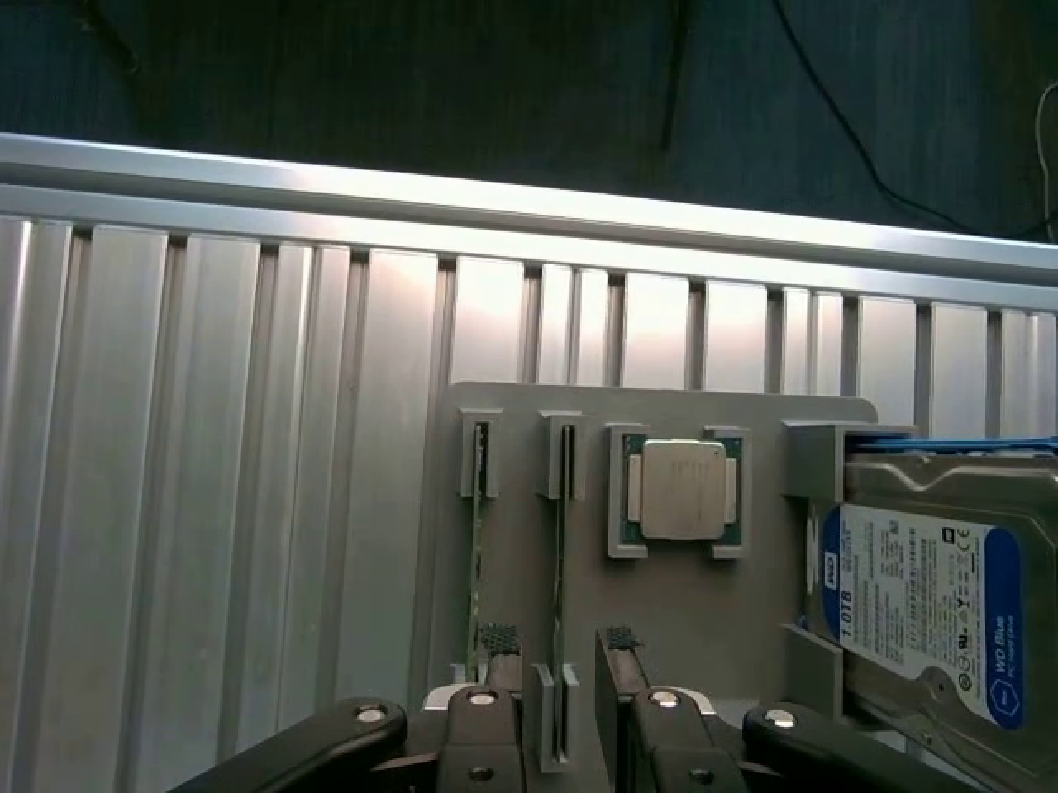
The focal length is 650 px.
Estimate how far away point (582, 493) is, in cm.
26.9
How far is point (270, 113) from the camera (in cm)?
114.4
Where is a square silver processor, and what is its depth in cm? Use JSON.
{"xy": [685, 471], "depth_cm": 28.4}
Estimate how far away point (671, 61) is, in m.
1.19
